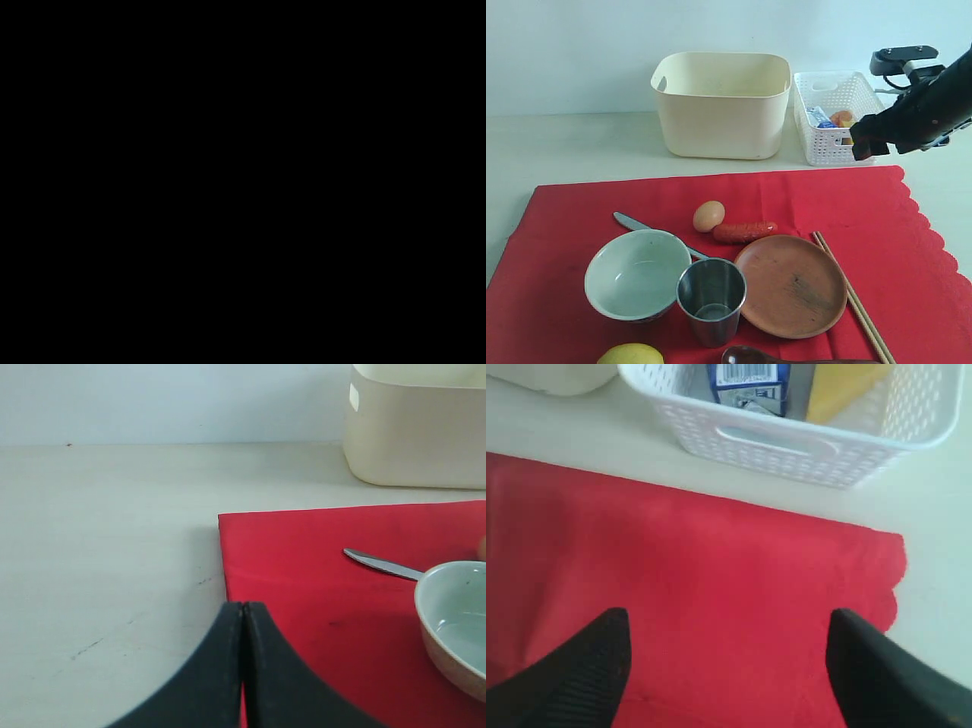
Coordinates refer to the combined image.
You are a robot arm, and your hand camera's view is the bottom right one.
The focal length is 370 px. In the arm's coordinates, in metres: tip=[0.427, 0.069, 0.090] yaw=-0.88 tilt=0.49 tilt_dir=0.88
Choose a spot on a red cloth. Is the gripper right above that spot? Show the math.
Red cloth: at (714, 562)
Where the gripper would land: (743, 610)
Gap right in the picture ≈ -0.019 m
Gap up in the picture ≈ 0.029 m
Picture right, in the arm's axes = (cos(yaw), sin(yaw)) = (cos(-0.88), sin(-0.88)) = (0.637, -0.771)
Picture up, in the arm's axes = (-sin(yaw), cos(yaw)) = (0.771, 0.637)
Move = gap right × picture right + gap up × picture up = -0.019 × (0.637, -0.771) + 0.029 × (0.771, 0.637) = (0.010, 0.033) m
Target = tip + move = (0.427, 0.069) + (0.010, 0.033) = (0.437, 0.102) m
Length of the move = √(0.010² + 0.033²) = 0.034 m
Lined up (within 0.02 m)? 0.034 ≥ 0.02, so no
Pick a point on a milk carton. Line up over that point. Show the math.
Milk carton: at (748, 382)
Where the gripper would land: (743, 610)
Gap right in the picture ≈ 0.002 m
Gap up in the picture ≈ 0.124 m
Picture right, in the arm's axes = (cos(yaw), sin(yaw)) = (cos(-0.88), sin(-0.88)) = (0.637, -0.771)
Picture up, in the arm's axes = (-sin(yaw), cos(yaw)) = (0.771, 0.637)
Move = gap right × picture right + gap up × picture up = 0.002 × (0.637, -0.771) + 0.124 × (0.771, 0.637) = (0.097, 0.077) m
Target = tip + move = (0.427, 0.069) + (0.097, 0.077) = (0.524, 0.146) m
Length of the move = √(0.097² + 0.077²) = 0.124 m
Already lined up (within 0.02 m)? 0.124 ≥ 0.02, so no
